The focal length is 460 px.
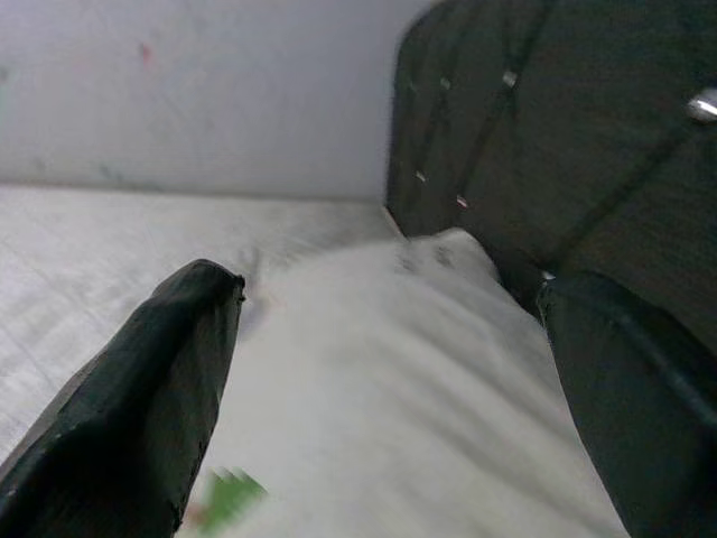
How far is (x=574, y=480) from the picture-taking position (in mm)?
212

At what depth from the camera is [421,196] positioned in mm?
937

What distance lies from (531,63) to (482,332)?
333 mm

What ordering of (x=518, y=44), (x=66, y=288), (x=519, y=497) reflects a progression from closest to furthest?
(x=519, y=497)
(x=518, y=44)
(x=66, y=288)

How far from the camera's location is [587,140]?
39.2 cm

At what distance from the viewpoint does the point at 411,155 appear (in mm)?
1047

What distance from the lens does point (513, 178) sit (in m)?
0.527

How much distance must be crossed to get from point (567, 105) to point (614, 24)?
0.075 m

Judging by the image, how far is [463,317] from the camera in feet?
1.137

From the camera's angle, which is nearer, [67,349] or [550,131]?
[550,131]

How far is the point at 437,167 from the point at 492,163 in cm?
25.4

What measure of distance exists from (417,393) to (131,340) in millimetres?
224

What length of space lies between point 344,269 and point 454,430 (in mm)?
240

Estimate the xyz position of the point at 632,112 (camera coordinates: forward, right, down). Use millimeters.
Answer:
(341, 203, -112)

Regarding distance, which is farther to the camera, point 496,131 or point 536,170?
point 496,131

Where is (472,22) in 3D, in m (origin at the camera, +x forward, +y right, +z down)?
(0.686, 0.168, -0.362)

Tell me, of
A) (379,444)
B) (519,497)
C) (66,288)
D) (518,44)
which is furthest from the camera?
(66,288)

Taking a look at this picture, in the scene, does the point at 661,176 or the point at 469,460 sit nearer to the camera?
the point at 469,460

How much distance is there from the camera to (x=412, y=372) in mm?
288

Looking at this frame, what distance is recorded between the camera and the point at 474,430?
0.791 feet

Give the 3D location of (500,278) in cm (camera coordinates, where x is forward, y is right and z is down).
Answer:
(53.9, 16.5, 1.8)

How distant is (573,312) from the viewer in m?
0.089

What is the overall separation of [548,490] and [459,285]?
22.0 centimetres
